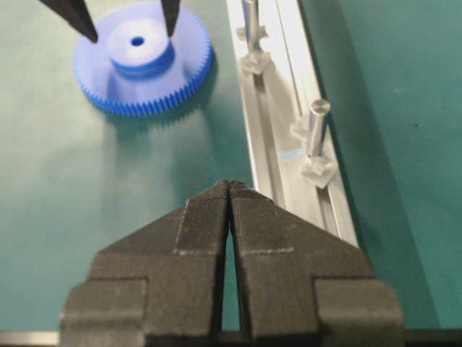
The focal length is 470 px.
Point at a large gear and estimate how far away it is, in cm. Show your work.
Position in the image: (138, 72)
Edges: (74, 72), (210, 45)
Size in the image = √((210 - 74)² + (72 - 45)²) = 139 px
Physical size ≈ 11.5 cm
Depth = focal length · physical size / size in the image = 470 · 11.5 / 139 = 38.9 cm
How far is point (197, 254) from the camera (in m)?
0.095
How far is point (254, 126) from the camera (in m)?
0.344
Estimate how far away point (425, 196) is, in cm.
32.5
